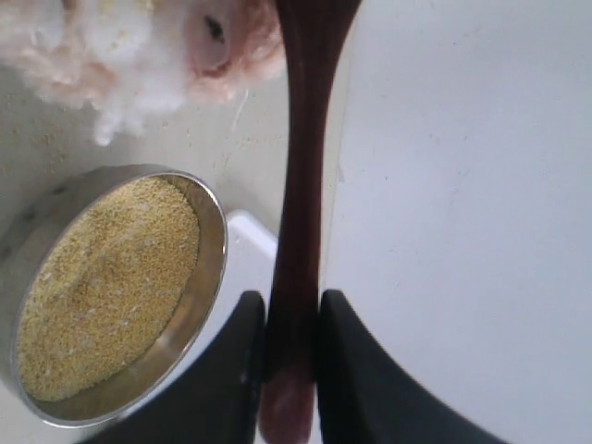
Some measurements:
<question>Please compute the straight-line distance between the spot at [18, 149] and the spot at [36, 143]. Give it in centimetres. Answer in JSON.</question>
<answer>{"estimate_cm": 1.0}</answer>
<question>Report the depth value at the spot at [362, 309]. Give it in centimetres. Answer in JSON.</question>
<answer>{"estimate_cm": 65.2}</answer>
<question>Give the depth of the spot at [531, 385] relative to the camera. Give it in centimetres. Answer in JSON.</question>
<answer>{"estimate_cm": 54.2}</answer>
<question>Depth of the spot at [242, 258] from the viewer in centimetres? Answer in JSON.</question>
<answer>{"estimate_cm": 44.8}</answer>
